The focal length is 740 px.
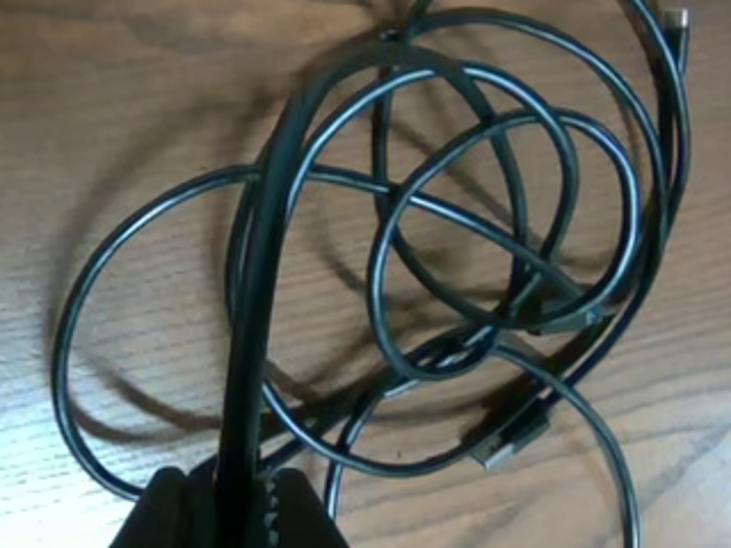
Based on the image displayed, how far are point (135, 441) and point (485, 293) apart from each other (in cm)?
13.7

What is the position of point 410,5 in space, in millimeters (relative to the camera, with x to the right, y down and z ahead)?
(14, -92, 258)

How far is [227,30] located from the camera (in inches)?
8.87

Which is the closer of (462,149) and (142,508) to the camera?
(142,508)

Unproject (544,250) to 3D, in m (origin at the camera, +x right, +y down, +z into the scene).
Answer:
(0.064, -0.009, 0.290)

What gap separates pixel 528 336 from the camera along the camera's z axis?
296mm

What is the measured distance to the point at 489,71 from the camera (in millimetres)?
251

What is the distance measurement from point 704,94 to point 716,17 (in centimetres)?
3.3

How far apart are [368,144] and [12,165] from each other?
0.381 ft

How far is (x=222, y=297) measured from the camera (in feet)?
0.763

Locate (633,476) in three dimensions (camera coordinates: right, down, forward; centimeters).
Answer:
(10.8, 8.3, 33.3)

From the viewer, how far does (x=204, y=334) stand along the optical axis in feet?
0.755

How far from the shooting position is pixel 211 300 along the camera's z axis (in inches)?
9.08

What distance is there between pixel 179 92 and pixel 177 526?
169 millimetres

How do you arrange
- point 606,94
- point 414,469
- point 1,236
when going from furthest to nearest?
point 606,94 → point 414,469 → point 1,236

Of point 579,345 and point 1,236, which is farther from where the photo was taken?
point 579,345

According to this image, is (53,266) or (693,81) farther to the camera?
(693,81)

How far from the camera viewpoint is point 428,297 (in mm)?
273

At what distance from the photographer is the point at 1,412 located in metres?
0.201

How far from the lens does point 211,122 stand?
0.739ft

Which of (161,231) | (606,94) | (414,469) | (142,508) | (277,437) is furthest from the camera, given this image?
(606,94)

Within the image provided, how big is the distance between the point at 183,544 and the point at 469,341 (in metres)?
0.204

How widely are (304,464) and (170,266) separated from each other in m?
0.083
